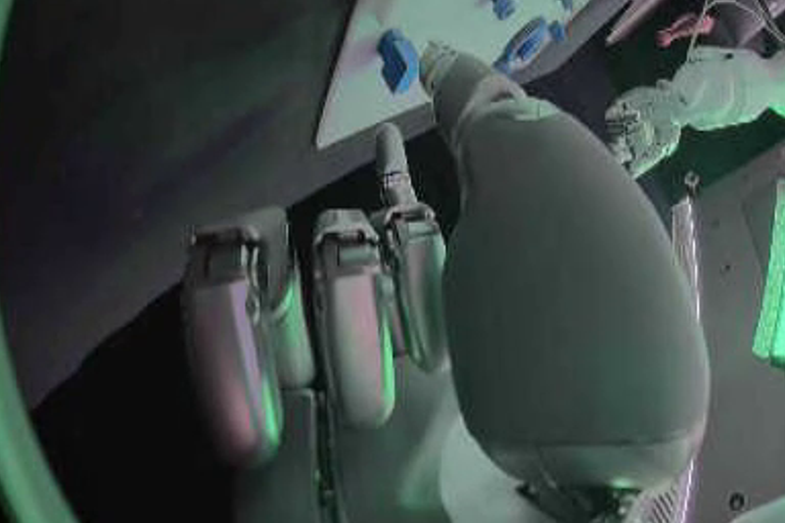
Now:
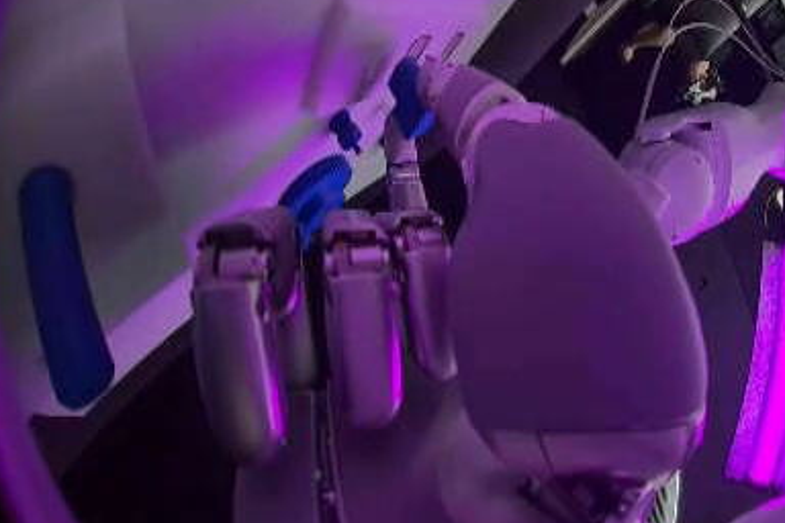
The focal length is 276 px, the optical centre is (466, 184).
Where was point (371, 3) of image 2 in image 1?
out of view
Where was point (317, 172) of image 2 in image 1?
[540, 22]
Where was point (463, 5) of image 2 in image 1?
out of view
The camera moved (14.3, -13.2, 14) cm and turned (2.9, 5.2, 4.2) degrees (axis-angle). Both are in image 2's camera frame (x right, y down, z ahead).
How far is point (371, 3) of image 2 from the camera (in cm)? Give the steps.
Same point in image 1: out of view, so can't triangulate
Depth by eye ~ 9.1 cm
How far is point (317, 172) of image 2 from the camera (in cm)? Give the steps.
Same point in image 1: (540, 22)
Lens distortion: too large to triangulate
Depth by eye ~ 16.2 cm
